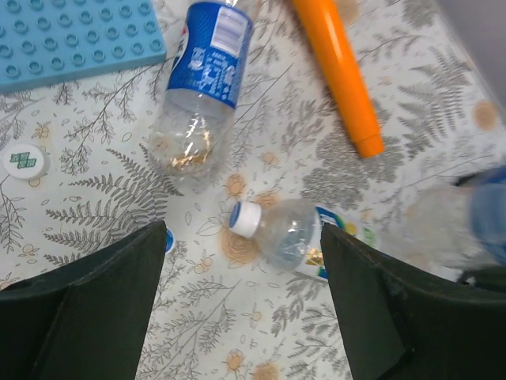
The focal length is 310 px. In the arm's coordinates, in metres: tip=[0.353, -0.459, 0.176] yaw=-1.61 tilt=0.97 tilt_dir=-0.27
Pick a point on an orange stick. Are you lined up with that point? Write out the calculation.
Orange stick: at (319, 15)
Spot straight below the gripper: (195, 220)
Error right in the picture ≈ 0.110 m
Error up in the picture ≈ 0.198 m
Picture right, in the arm's axes = (cos(yaw), sin(yaw)) = (cos(-1.61), sin(-1.61)) = (-0.039, -0.999)
Picture up, in the arm's axes = (-sin(yaw), cos(yaw)) = (0.999, -0.039)
Move = error right × picture right + error up × picture up = 0.110 × (-0.039, -0.999) + 0.198 × (0.999, -0.039) = (0.194, -0.118) m
New position = tip + move = (0.353, -0.459) + (0.194, -0.118) = (0.547, -0.577) m
Distance to move = √(0.194² + (-0.118)²) = 0.227 m
Lined up (within 0.02 m)? 0.227 ≥ 0.02, so no
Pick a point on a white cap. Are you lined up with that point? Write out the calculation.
White cap: at (247, 213)
Spot straight below the gripper: (195, 220)
Error right in the picture ≈ 0.036 m
Error up in the picture ≈ 0.007 m
Picture right, in the arm's axes = (cos(yaw), sin(yaw)) = (cos(-1.61), sin(-1.61)) = (-0.039, -0.999)
Picture up, in the arm's axes = (-sin(yaw), cos(yaw)) = (0.999, -0.039)
Move = error right × picture right + error up × picture up = 0.036 × (-0.039, -0.999) + 0.007 × (0.999, -0.039) = (0.006, -0.036) m
New position = tip + move = (0.353, -0.459) + (0.006, -0.036) = (0.359, -0.495) m
Distance to move = √(0.006² + (-0.036)²) = 0.036 m
Lined up (within 0.02 m)? 0.036 ≥ 0.02, so no
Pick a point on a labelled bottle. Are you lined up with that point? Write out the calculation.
Labelled bottle: at (190, 138)
Spot straight below the gripper: (195, 220)
Error right in the picture ≈ -0.012 m
Error up in the picture ≈ 0.068 m
Picture right, in the arm's axes = (cos(yaw), sin(yaw)) = (cos(-1.61), sin(-1.61)) = (-0.039, -0.999)
Picture up, in the arm's axes = (-sin(yaw), cos(yaw)) = (0.999, -0.039)
Move = error right × picture right + error up × picture up = -0.012 × (-0.039, -0.999) + 0.068 × (0.999, -0.039) = (0.068, 0.009) m
New position = tip + move = (0.353, -0.459) + (0.068, 0.009) = (0.421, -0.450) m
Distance to move = √(0.068² + 0.009²) = 0.069 m
Lined up (within 0.02 m)? 0.069 ≥ 0.02, so no
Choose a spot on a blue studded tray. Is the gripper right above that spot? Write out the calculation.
Blue studded tray: at (55, 41)
Spot straight below the gripper: (195, 220)
Error right in the picture ≈ -0.117 m
Error up in the picture ≈ 0.142 m
Picture right, in the arm's axes = (cos(yaw), sin(yaw)) = (cos(-1.61), sin(-1.61)) = (-0.039, -0.999)
Picture up, in the arm's axes = (-sin(yaw), cos(yaw)) = (0.999, -0.039)
Move = error right × picture right + error up × picture up = -0.117 × (-0.039, -0.999) + 0.142 × (0.999, -0.039) = (0.146, 0.111) m
New position = tip + move = (0.353, -0.459) + (0.146, 0.111) = (0.499, -0.348) m
Distance to move = √(0.146² + 0.111²) = 0.183 m
Lined up (within 0.02 m)? 0.183 ≥ 0.02, so no
